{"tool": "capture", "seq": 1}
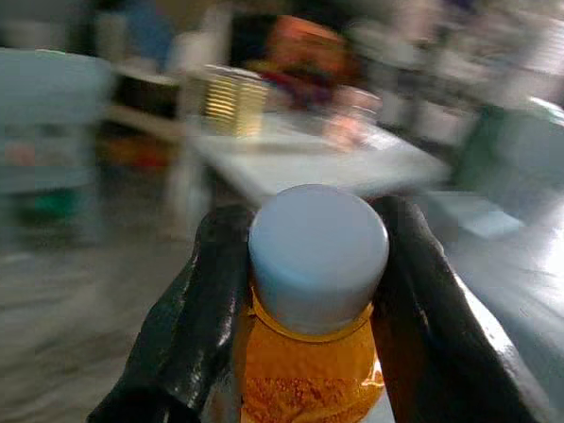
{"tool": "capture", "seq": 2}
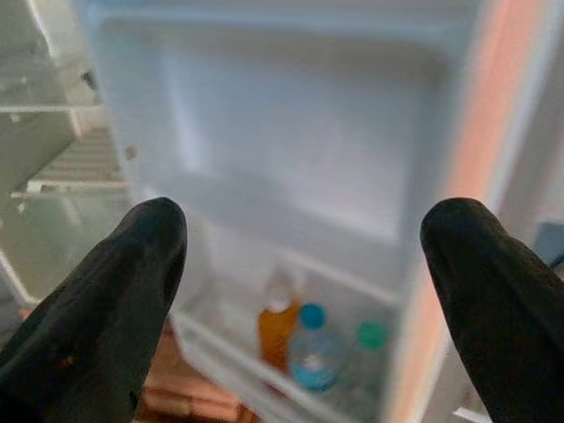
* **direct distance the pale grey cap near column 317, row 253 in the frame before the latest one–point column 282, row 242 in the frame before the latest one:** 0.007 metres.
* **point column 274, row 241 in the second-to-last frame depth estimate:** 0.075 metres.
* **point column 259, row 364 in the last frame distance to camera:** 0.524 metres.
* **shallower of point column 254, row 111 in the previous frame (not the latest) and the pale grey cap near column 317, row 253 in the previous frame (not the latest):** The pale grey cap near column 317, row 253 in the previous frame (not the latest).
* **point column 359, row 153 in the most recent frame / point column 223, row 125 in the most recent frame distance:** 0.158 metres.
